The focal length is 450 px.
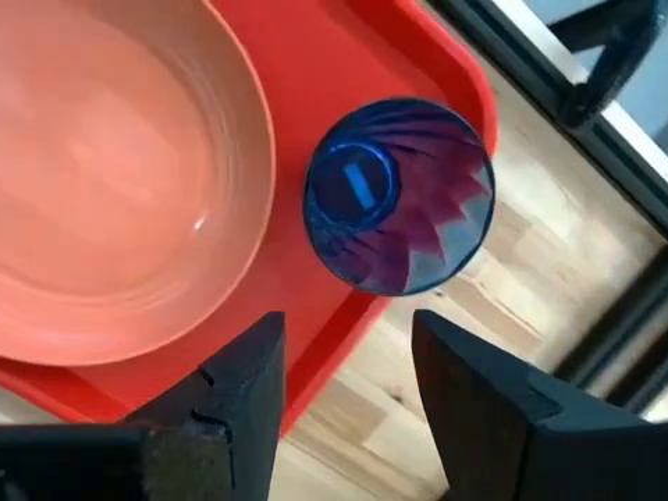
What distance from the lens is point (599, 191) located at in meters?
0.35

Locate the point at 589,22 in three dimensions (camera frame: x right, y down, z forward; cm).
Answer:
(17.8, -15.9, 32.2)

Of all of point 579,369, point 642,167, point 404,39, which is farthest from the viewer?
point 579,369

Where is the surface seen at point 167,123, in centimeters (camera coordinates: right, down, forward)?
(-10.6, -8.1, 28.2)

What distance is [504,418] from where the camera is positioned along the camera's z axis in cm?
6.7

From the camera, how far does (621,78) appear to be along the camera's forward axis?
29.2 cm

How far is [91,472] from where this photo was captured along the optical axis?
34 millimetres

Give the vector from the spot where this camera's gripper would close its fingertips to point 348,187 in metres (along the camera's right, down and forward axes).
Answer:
(0.005, -0.062, 0.204)

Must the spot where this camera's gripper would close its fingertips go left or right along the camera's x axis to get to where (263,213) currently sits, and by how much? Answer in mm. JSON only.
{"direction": "left", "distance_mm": 50}

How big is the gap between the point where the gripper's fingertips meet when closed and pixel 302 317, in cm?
22.4

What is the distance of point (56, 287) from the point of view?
289 mm

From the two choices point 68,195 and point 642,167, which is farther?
point 642,167

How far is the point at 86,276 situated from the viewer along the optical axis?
29.5cm

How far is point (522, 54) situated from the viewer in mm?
306

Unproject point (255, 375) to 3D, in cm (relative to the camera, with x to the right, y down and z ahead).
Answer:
(-1.2, 1.9, 7.0)

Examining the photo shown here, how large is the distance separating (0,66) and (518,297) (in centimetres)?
38.6

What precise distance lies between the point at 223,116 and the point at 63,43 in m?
0.10

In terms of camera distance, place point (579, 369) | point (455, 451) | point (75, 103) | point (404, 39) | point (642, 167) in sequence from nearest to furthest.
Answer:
point (455, 451), point (75, 103), point (404, 39), point (642, 167), point (579, 369)

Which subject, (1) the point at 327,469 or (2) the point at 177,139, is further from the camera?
(1) the point at 327,469

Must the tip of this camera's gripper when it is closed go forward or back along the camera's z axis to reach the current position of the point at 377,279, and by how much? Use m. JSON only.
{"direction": "forward", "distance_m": 0.122}

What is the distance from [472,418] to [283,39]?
276 mm

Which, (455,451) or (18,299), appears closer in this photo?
(455,451)

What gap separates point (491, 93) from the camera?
0.30 m

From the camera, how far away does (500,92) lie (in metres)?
0.32

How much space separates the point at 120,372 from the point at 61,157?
0.15m

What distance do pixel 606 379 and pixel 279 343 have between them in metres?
0.38

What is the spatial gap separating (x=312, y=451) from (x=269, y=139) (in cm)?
24.0
